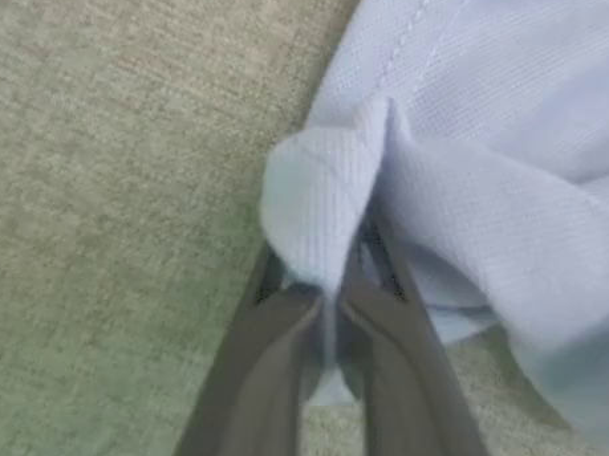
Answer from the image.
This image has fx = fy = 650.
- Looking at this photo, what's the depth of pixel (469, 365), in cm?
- Estimated at 13.1 centimeters.
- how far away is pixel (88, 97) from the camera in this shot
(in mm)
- Pixel (88, 97) sits about 108 millimeters away.
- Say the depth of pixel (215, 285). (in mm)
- It's roughly 115 millimeters from the lens.
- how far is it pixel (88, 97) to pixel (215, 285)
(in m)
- Somewhere around 0.039 meters.
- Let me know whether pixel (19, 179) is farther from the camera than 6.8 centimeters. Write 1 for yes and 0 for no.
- 1
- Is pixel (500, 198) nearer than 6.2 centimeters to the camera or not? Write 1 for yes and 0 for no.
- 0
